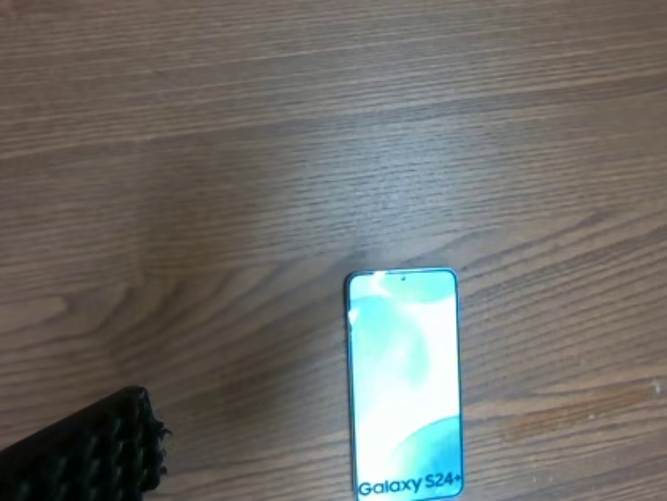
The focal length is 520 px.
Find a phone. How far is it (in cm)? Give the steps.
Pixel: (401, 306)
Edge pixels: (351, 389), (460, 385)
Span in the image = √((460 - 351)² + (389 - 385)²) = 109 px
True span ≈ 7.4 cm
Distance from the camera = focal length · true span / span in the image = 520 · 7.4 / 109 = 35.3 cm
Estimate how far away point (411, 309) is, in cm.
34.3
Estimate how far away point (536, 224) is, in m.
0.370
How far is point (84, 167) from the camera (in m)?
0.314
